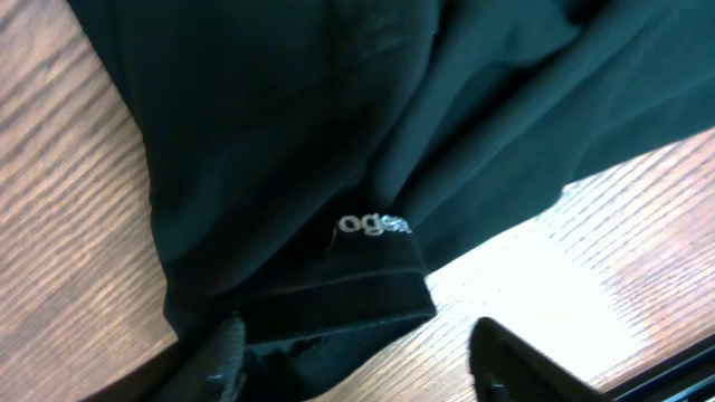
[request] What left/right and up/down correction puts the cloth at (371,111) dead ahead of the jaws?
[reply] Move 0.005 metres right and 0.049 metres up to align with the cloth.
[request] Up or down, going by the wrist camera, to point the end effector at the small white logo?
[reply] The answer is up.
[request] Along the gripper's pointing direction, how far is the fingertip plane from the small white logo?
[reply] That'd be 0.036 metres.
[request] I want to know how far the cloth is from the camera.
[reply] It's roughly 0.109 metres from the lens.
